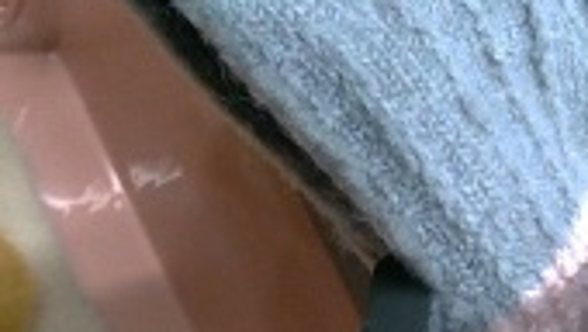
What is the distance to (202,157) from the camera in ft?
0.740

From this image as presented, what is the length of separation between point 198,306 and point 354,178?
0.168m

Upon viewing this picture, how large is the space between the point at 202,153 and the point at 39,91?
0.072m

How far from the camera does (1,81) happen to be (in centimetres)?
26.4

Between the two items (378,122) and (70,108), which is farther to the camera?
(70,108)

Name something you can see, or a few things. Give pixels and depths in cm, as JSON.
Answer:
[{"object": "grey knit", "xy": [416, 53], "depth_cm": 9.2}]

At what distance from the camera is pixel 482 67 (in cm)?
9.4

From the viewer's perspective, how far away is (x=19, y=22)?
0.897ft

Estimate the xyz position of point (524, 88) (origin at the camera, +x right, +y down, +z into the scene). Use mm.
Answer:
(29, -10, 95)

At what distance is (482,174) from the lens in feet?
0.291

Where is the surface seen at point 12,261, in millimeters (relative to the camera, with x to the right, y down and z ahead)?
(-67, 24, 198)

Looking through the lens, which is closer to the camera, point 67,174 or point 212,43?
point 212,43

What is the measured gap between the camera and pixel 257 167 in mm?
207

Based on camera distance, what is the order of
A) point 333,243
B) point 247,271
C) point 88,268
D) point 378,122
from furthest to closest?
point 88,268
point 247,271
point 333,243
point 378,122

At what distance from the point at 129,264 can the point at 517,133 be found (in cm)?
18.2

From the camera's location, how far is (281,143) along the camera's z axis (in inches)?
3.69

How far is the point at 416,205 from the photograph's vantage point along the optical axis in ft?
0.284

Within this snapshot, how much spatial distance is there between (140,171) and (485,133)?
177 millimetres
